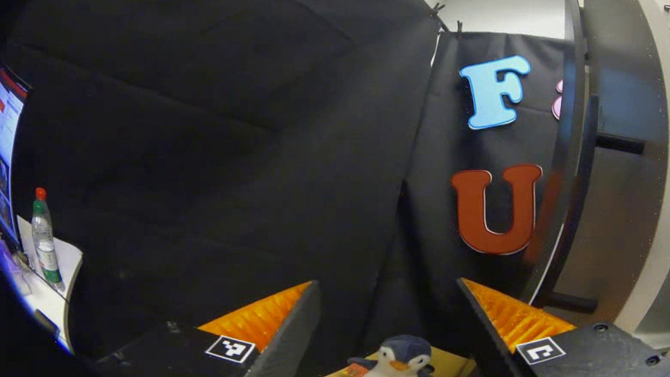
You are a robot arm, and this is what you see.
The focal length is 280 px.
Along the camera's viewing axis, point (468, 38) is 947 millimeters out.
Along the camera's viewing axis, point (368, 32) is 739 millimeters out.
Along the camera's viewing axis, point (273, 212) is 658 millimeters out.
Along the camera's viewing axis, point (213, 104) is 512 millimeters out.
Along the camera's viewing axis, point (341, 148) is 761 millimeters out.
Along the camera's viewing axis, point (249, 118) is 575 millimeters out.
